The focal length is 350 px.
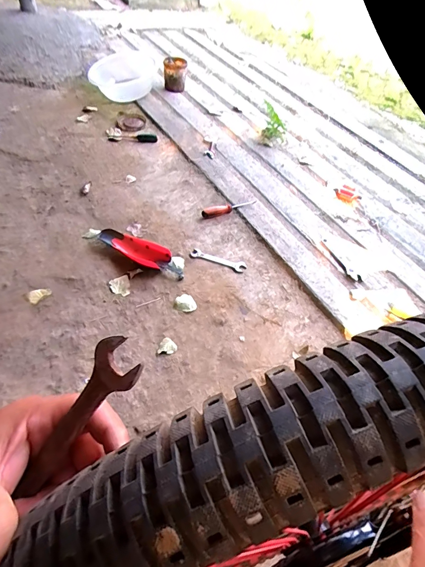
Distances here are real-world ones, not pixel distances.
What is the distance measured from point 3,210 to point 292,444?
130.4cm

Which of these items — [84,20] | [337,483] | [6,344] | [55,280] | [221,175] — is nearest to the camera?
[337,483]

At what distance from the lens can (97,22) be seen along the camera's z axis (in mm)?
1716

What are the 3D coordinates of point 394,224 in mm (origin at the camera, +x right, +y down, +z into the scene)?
(653, -213, 1240)

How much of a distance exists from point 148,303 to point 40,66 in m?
1.537

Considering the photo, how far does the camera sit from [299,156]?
4.682 ft

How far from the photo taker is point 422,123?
1.857m

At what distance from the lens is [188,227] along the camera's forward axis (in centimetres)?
116.2

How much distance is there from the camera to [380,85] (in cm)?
209.4

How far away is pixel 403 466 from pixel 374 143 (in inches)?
68.30

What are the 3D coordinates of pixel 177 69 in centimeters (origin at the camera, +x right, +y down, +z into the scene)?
(-15.9, -95.7, 154.4)

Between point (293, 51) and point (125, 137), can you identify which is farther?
point (293, 51)

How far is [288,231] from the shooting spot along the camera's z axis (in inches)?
45.77

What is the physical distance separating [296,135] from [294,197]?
427 millimetres

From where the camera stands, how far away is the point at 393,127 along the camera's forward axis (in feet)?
5.737

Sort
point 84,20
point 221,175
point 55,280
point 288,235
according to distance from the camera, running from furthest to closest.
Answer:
point 84,20 → point 221,175 → point 288,235 → point 55,280

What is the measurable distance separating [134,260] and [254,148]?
2.523 ft

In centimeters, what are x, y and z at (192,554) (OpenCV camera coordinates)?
(-0.7, 9.1, 11.6)

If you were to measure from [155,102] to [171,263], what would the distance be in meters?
0.896

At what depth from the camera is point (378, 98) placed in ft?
6.525

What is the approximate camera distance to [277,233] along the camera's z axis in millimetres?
1143

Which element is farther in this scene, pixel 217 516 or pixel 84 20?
pixel 84 20

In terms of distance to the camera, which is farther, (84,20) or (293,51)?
(293,51)
